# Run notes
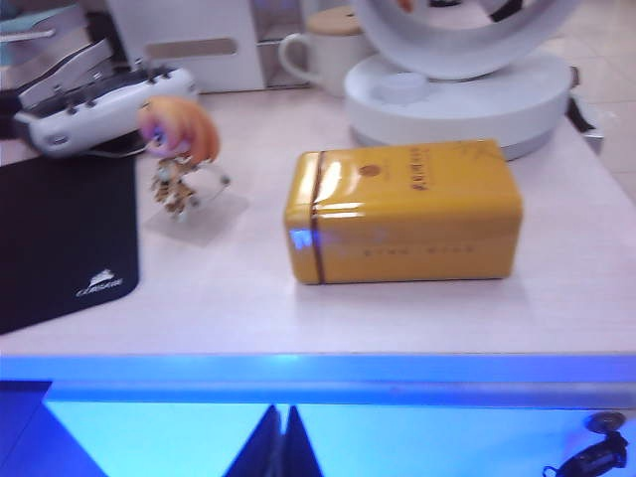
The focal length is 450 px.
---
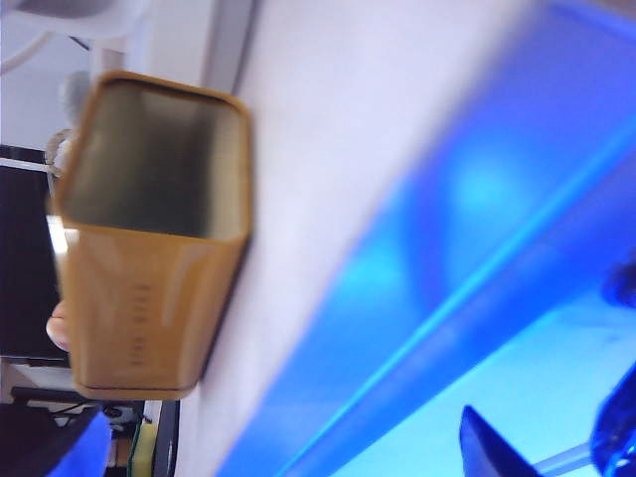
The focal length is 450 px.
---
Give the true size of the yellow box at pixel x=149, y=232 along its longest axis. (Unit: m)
0.16 meters

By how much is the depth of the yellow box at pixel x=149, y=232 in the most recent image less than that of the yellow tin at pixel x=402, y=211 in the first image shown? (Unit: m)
0.11 meters

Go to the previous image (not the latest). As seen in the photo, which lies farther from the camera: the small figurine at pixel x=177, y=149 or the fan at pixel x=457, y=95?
the fan

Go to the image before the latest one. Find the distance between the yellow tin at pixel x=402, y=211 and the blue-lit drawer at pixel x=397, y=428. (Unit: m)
0.15 meters

